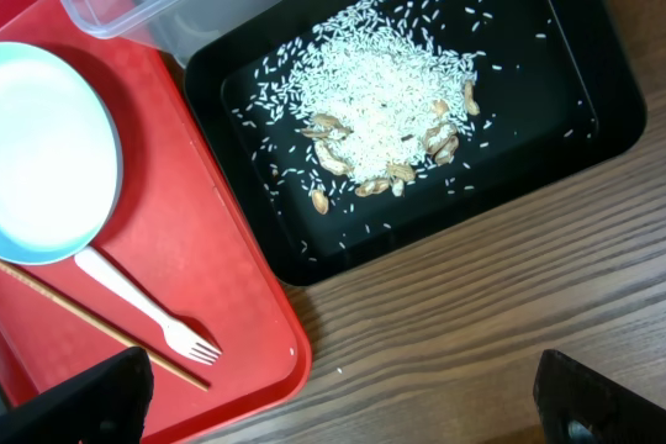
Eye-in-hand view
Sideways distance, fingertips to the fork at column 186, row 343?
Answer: Left by 5.5 inches
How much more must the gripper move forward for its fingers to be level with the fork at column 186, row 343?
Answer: 8.0 inches
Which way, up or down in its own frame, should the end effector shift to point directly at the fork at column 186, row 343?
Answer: Down
